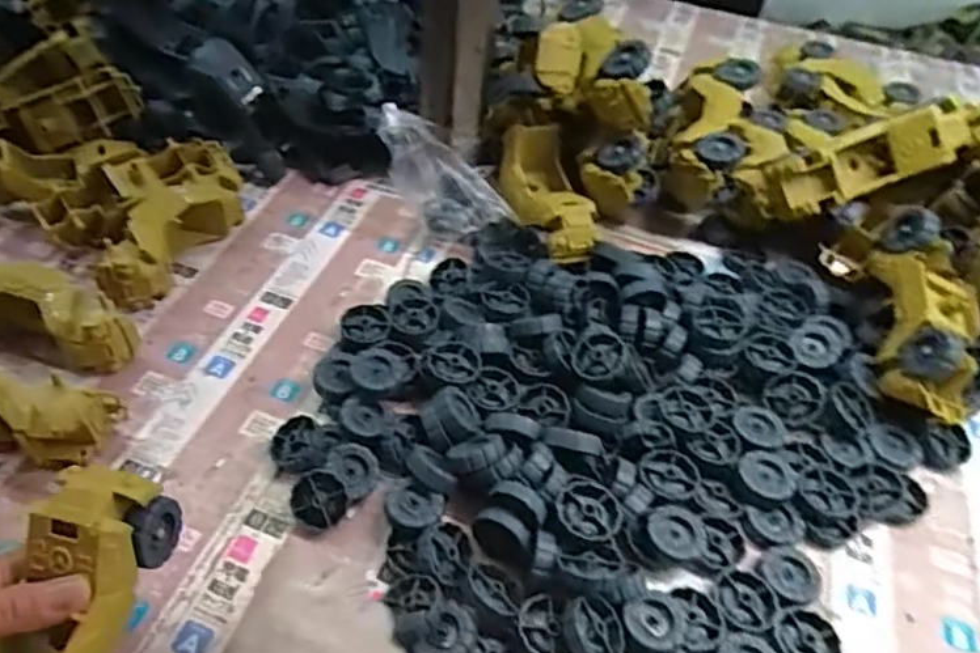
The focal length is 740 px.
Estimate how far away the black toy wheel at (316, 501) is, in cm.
48.4
